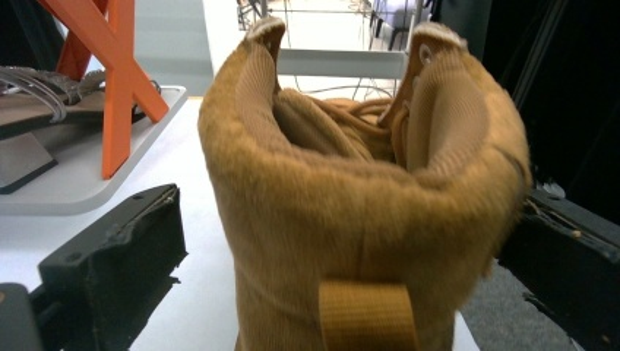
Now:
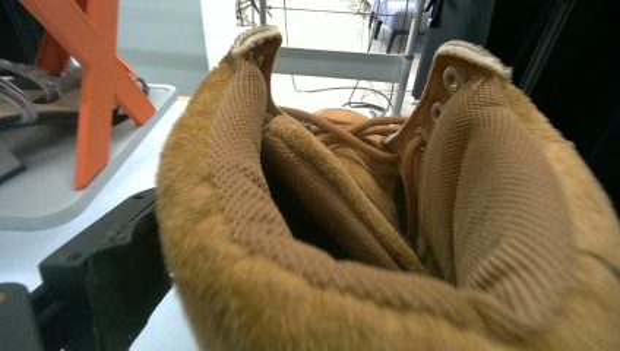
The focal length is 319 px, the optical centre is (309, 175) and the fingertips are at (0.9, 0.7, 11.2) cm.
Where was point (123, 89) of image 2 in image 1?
[141, 89]
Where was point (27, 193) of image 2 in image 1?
[59, 184]
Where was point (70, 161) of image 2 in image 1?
[96, 155]
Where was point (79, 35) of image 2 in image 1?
[102, 39]
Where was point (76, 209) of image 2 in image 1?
[104, 196]
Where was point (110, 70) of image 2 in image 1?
[129, 71]
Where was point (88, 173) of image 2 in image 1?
[113, 164]
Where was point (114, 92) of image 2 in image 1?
[133, 91]
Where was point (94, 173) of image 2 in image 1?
[118, 164]
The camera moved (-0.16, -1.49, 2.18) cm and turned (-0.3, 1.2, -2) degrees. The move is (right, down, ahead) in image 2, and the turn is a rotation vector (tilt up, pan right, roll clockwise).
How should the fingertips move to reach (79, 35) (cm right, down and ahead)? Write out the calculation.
In image 1: (102, 39)
Lens distortion: small
With the camera's turn undone = (102, 39) rotated by (0.3, -1.2, 2) degrees = (97, 28)
Shift in x = 97 - 79 = 18 px
Pixels from centre = 97 - 309 = -212 px
Depth = (focal length · move right - pixels from centre · move ahead) / shift = (319 · (-0.16) - (-212) · 2.18) / 18 = (-51.04 - (-462.16)) / 18 = 411.12 / 18 = 22.8 cm
Right of the camera ≈ -16.6 cm
Down from the camera ≈ -10.1 cm
Offset = (right, down, depth) - fingertips = (-16.6, -10.1, 22.8) - (0.9, 0.7, 11.2) = (-17.5, -10.8, 11.6) cm
Between the fingers? no
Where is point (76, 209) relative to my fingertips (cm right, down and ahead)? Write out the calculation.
In image 1: (104, 196)
Lens distortion: small
With the camera's turn undone = (104, 196) rotated by (0.3, -1.2, 2) degrees = (94, 187)
Shift in y = 187 - 209 = -22 px
Pixels from centre = 187 - 175 = 12 px
Depth = (focal length · move down - pixels from centre · move ahead) / shift = (319 · (-1.49) - 12 · 2.18) / (-22) = (-475.31 - 26.16) / (-22) = -501.47 / (-22) = 22.8 cm
Right of the camera ≈ -16.8 cm
Down from the camera ≈ 2.5 cm
Offset = (right, down, depth) - fingertips = (-16.8, 2.5, 22.8) - (0.9, 0.7, 11.2) = (-17.7, 1.8, 11.6) cm
Between the fingers? no
